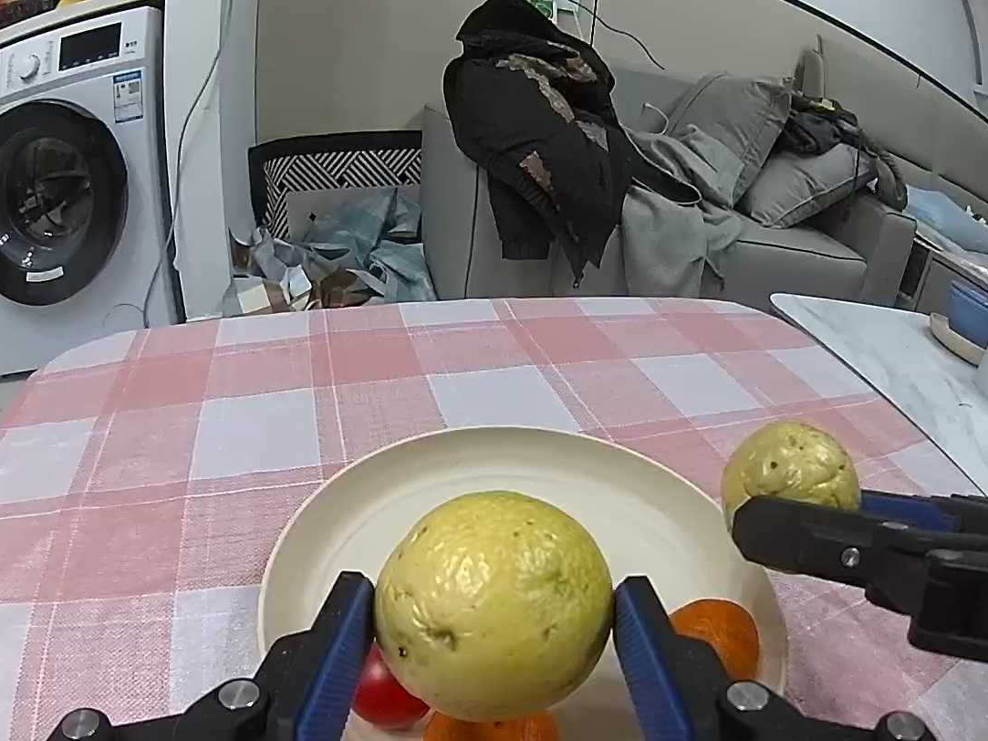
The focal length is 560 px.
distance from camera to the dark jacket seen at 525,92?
878 mm
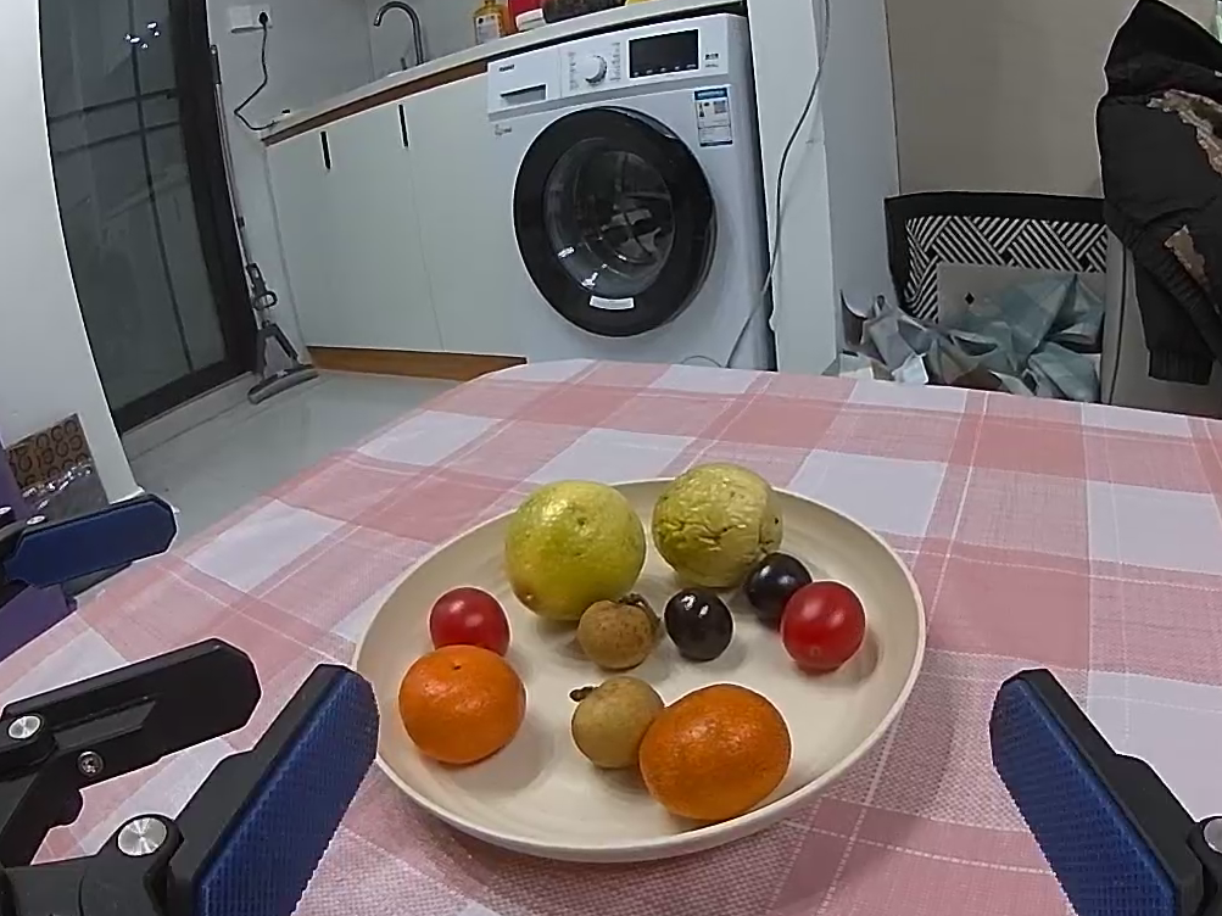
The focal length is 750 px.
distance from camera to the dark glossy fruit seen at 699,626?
252 mm
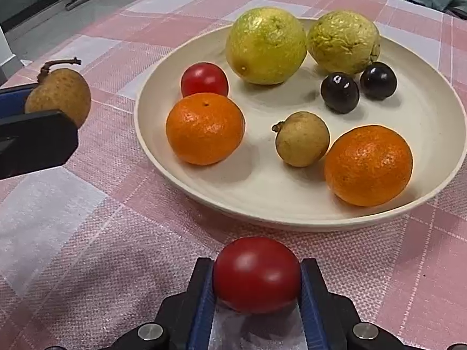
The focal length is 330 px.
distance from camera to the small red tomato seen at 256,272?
107 mm
